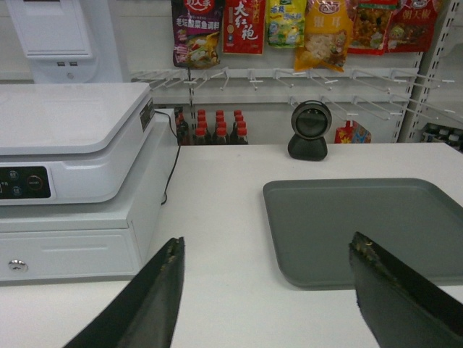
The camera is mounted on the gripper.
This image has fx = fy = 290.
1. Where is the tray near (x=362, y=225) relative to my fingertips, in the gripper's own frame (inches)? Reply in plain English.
The TCP reaches the tray near (x=362, y=225) after a tool-frame translation of 7.9 inches to the right, 9.5 inches down and 12.0 inches forward.
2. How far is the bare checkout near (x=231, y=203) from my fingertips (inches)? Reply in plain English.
Close to 17.6 inches.
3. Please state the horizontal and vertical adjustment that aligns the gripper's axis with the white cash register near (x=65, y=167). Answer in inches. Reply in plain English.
Go 7.5 inches to the left and 2.9 inches down.
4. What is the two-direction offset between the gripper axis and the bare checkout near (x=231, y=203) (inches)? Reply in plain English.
In the tool frame, pointing the fingers straight at the bare checkout near (x=231, y=203) calls for a shift of 0.7 inches to the left and 9.6 inches down.
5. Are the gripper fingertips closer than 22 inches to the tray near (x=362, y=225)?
yes
